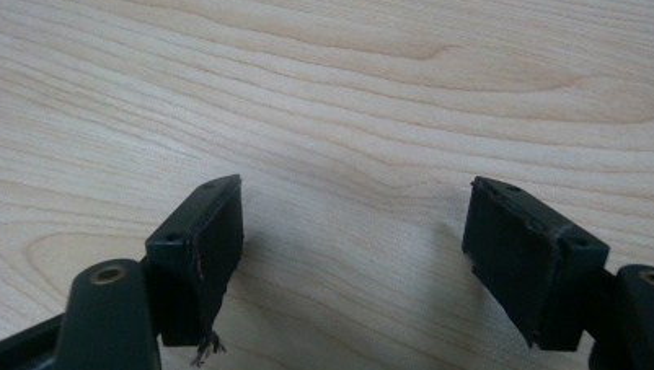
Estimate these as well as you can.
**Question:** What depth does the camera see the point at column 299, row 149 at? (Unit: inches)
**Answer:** 4.9 in

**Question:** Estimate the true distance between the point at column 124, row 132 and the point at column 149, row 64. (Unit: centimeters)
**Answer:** 3.5 cm

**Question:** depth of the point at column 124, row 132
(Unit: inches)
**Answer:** 4.9 in

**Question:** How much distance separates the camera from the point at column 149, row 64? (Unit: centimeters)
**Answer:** 14.3 cm

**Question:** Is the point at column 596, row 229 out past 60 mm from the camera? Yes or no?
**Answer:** yes

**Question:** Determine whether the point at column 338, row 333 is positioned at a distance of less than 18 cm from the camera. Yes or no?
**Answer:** yes

